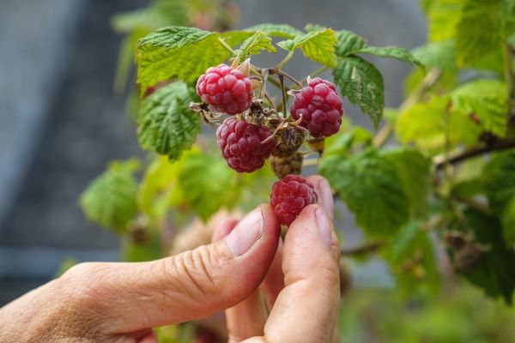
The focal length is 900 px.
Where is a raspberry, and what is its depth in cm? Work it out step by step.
Position in the image: (244, 144)
Endpoints: (219, 126), (264, 159)
Span in the image = sqrt((264 - 219)^2 + (159 - 126)^2) = 56 px
Real span: about 1.8 cm
Distance = focal length * real span / span in the image = 900 * 1.8 / 56 = 28.9 cm
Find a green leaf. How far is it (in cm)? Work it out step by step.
Position in the image: (177, 55)
Endpoints: (136, 63), (222, 45)
Span in the image = sqrt((222 - 136)^2 + (63 - 45)^2) = 88 px
Real span: about 3.1 cm
Distance = focal length * real span / span in the image = 900 * 3.1 / 88 = 31.7 cm
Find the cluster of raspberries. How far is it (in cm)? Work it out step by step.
Position in the image: (258, 138)
Endpoints: (209, 69), (315, 201)
Span in the image = sqrt((315 - 209)^2 + (201 - 69)^2) = 169 px
Real span: about 5.4 cm
Distance = focal length * real span / span in the image = 900 * 5.4 / 169 = 28.8 cm
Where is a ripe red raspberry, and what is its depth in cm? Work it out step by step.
Position in the image: (318, 108)
Endpoints: (311, 81), (327, 136)
Span in the image = sqrt((327 - 311)^2 + (136 - 81)^2) = 57 px
Real span: about 1.8 cm
Distance = focal length * real span / span in the image = 900 * 1.8 / 57 = 28.4 cm
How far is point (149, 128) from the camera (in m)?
0.344
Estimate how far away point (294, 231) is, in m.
0.298
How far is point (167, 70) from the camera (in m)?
0.321
